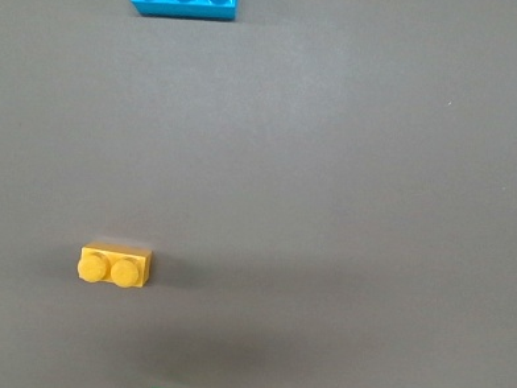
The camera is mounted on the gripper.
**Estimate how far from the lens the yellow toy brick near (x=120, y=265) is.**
about 0.482 metres

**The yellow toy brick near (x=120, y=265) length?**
about 0.064 metres

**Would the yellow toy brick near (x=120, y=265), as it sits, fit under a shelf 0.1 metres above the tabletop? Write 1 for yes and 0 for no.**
1

